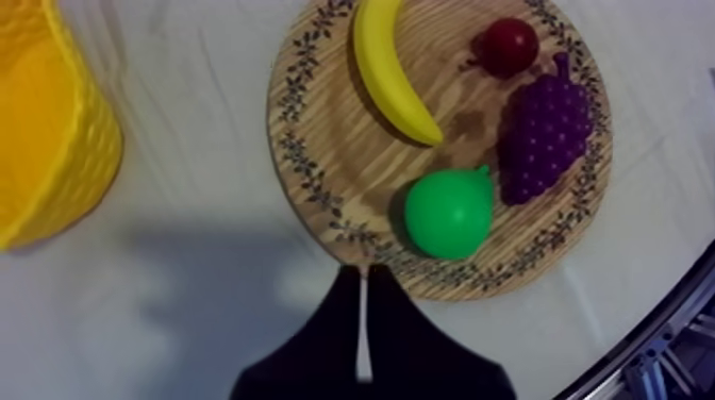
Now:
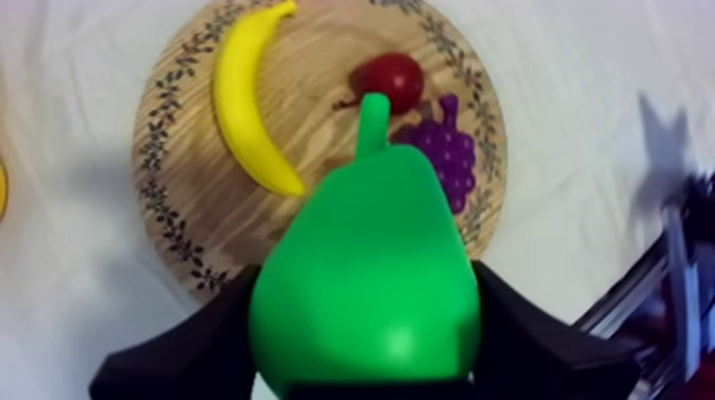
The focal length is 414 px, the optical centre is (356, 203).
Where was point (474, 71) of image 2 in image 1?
[573, 40]
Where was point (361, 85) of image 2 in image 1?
[481, 49]
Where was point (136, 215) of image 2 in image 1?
[271, 167]
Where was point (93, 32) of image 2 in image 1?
[219, 2]
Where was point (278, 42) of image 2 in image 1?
[404, 10]
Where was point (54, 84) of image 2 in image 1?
[179, 48]
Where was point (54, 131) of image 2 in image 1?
[180, 91]
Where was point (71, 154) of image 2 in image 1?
[199, 112]
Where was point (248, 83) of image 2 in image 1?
[387, 39]
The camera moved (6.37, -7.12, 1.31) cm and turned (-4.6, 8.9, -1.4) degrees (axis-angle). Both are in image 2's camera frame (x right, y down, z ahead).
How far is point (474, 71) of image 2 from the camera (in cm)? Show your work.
Match in image 1: (573, 40)
Lens distortion: too large to triangulate
Estimated depth ≈ 37.8 cm
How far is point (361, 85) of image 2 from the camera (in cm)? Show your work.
Match in image 1: (481, 49)
Lens distortion: too large to triangulate
Estimated depth ≈ 34.1 cm
